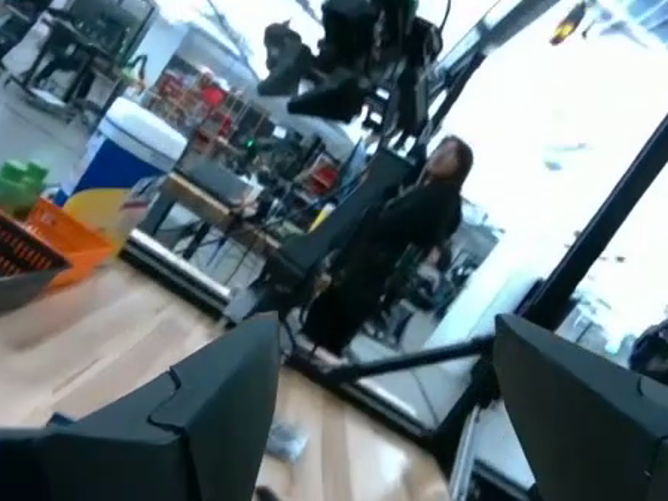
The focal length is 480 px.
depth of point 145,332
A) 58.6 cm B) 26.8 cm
A
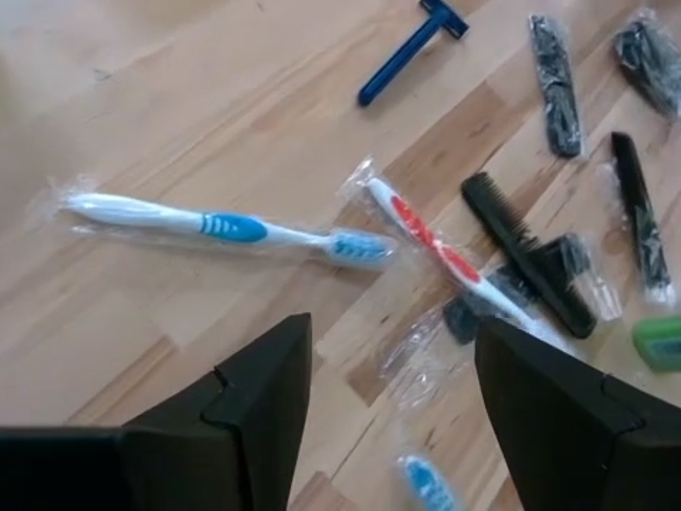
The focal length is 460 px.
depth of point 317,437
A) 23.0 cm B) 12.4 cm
A
